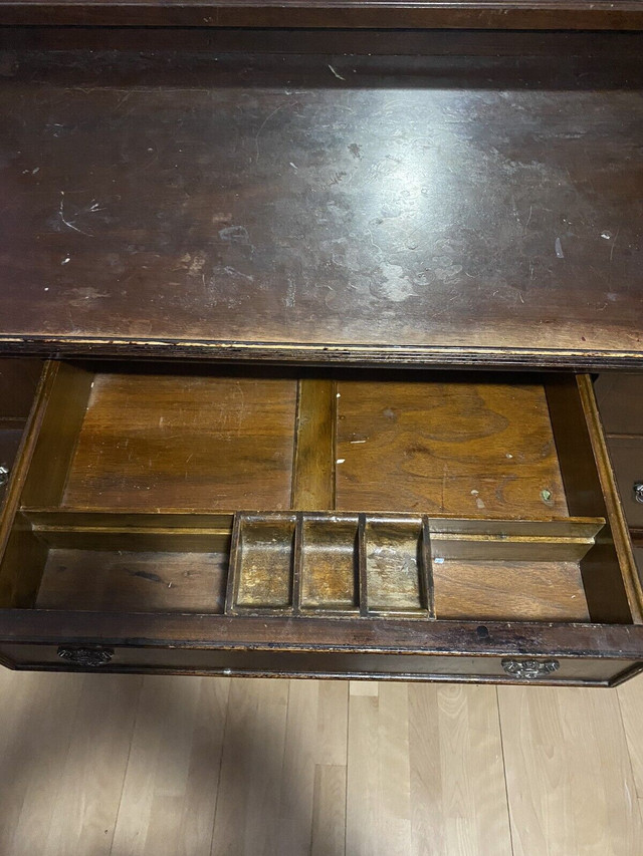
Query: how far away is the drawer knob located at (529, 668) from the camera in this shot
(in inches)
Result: 43.8 inches
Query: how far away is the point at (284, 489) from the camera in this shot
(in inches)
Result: 49.8 inches
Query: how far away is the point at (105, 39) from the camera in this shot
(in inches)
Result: 48.0 inches
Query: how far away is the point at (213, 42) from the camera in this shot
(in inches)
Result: 48.0 inches
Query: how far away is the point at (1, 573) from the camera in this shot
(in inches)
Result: 43.6 inches
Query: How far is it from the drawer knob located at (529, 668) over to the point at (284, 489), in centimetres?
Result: 43.7 centimetres
